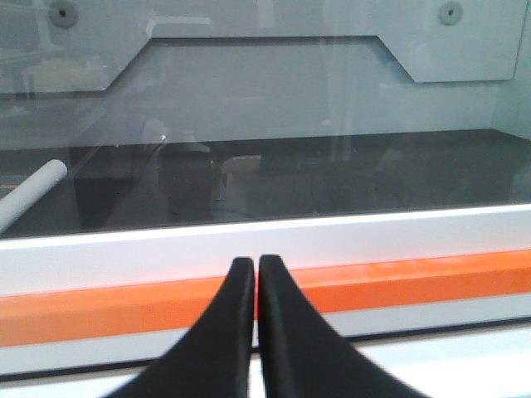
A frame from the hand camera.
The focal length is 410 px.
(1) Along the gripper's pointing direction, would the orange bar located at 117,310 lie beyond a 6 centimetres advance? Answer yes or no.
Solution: Yes
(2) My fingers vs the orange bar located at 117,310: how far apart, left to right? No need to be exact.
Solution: 0.09 metres left
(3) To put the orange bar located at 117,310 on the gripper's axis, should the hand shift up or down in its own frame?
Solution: Down
